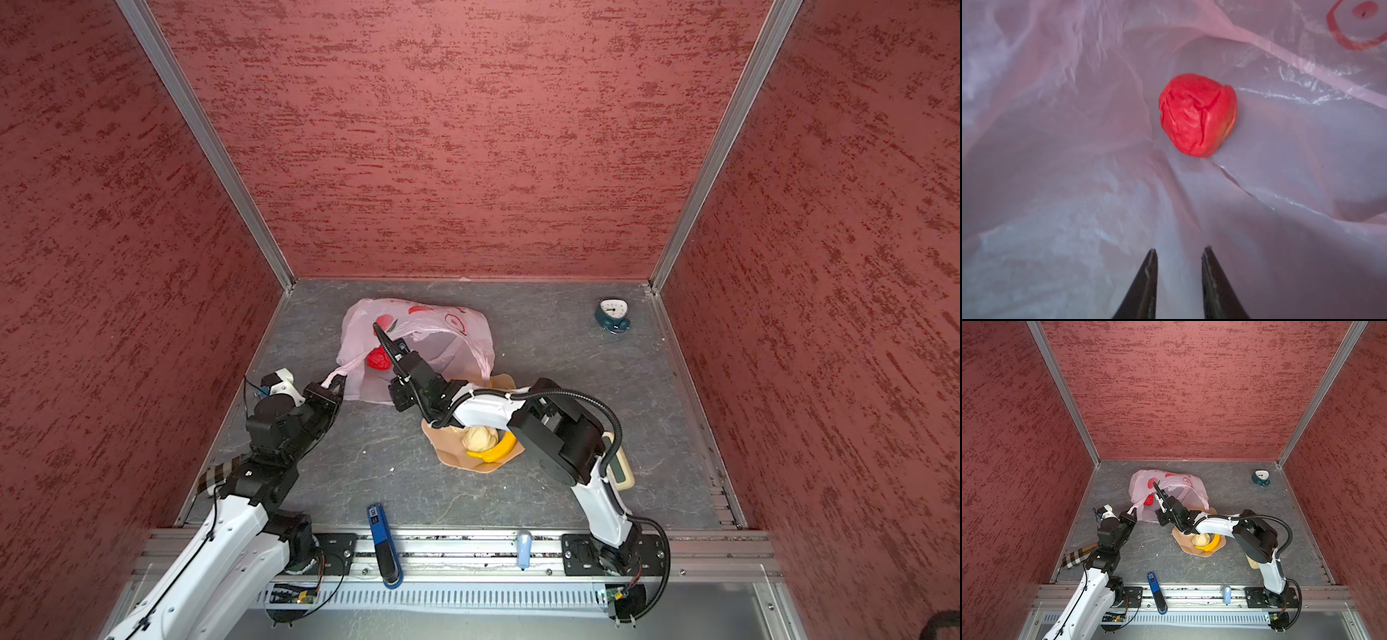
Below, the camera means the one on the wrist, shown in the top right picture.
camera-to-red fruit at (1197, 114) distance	16.0 cm.
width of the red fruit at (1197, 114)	7.2 cm.
